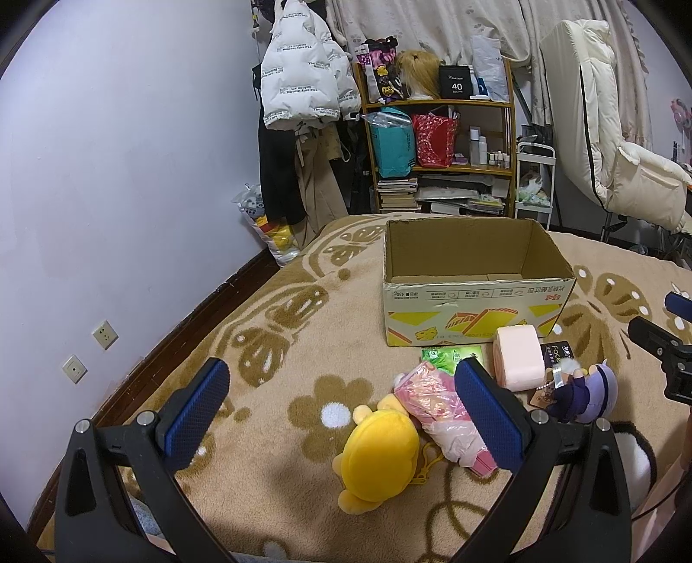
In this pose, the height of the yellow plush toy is 6.4 cm.
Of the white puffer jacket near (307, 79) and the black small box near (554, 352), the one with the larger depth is the white puffer jacket.
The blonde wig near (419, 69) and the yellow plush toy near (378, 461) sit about 133.4 cm from each other.
